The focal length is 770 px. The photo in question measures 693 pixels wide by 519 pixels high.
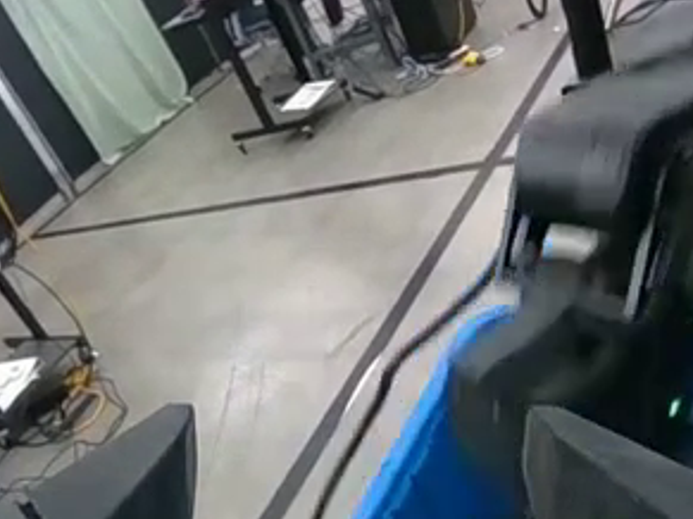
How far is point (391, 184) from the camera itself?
356.9cm

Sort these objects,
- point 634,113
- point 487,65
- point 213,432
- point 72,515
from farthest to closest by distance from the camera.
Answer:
1. point 487,65
2. point 213,432
3. point 634,113
4. point 72,515

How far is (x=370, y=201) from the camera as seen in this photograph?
3518 mm

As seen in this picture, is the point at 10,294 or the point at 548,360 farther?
the point at 10,294

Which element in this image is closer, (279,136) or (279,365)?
(279,365)

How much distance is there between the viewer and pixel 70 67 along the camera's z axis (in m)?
5.218

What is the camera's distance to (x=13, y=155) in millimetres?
5055

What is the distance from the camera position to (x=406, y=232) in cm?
314.6

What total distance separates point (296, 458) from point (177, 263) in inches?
71.57

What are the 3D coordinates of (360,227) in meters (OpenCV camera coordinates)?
(0.053, -0.134, 3.327)

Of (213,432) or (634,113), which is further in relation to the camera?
(213,432)

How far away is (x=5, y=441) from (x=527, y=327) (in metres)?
3.150

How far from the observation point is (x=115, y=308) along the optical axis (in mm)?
3677

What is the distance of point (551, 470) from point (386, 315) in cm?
261.9

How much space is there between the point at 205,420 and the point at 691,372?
7.885ft

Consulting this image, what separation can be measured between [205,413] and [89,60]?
3.492 meters

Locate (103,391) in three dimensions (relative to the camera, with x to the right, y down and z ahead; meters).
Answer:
(-0.994, 0.539, 3.062)

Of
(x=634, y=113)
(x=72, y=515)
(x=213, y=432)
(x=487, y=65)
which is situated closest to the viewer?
(x=72, y=515)

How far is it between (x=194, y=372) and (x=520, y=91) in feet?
6.894

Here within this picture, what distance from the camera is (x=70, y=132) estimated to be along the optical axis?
5.366m

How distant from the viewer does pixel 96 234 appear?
15.420 feet

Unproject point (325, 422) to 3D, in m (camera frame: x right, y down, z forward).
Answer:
(-0.070, 0.503, 2.354)

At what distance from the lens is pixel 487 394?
1.071 ft
